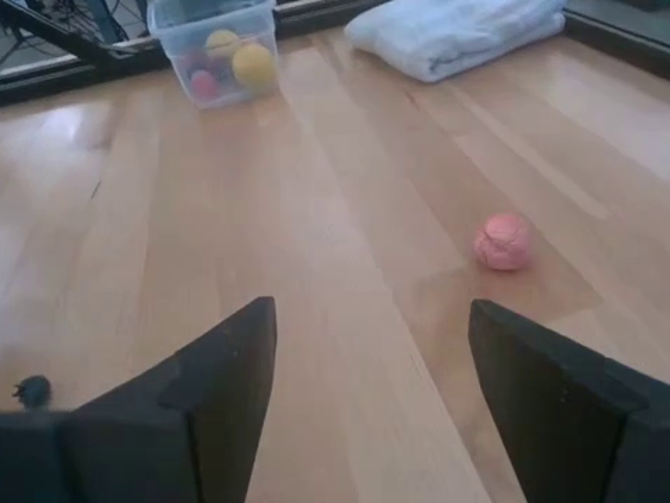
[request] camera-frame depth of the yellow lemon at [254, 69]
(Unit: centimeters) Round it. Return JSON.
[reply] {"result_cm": 45}
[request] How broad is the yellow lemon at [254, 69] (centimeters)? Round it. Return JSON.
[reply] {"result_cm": 4}
